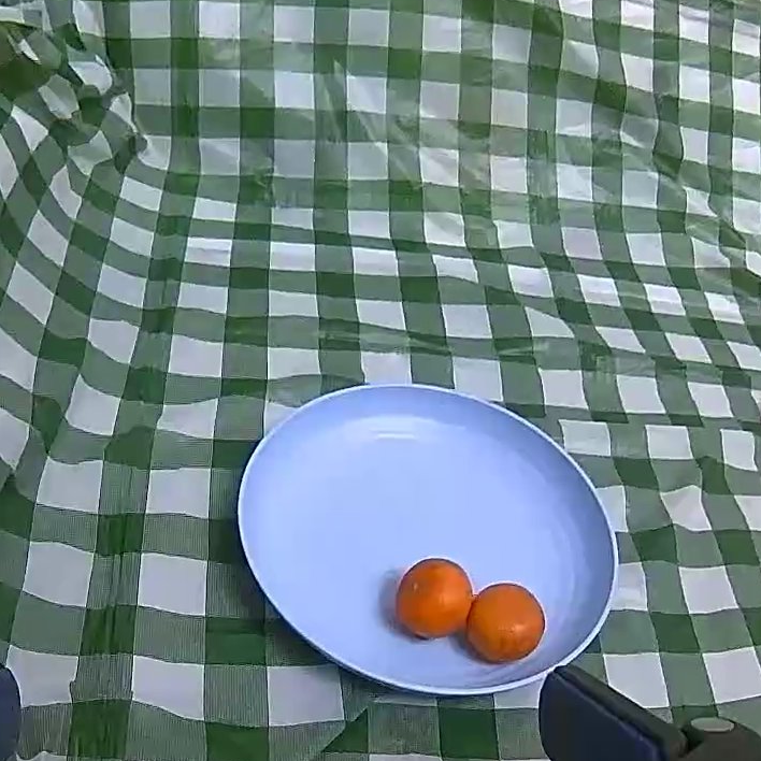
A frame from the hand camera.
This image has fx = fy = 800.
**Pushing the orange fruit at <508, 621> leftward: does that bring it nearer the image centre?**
Yes

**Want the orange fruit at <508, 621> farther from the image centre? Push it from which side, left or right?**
Left

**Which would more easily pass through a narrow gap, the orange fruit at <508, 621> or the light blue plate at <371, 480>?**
The orange fruit

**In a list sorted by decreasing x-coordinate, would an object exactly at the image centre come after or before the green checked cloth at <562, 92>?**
After

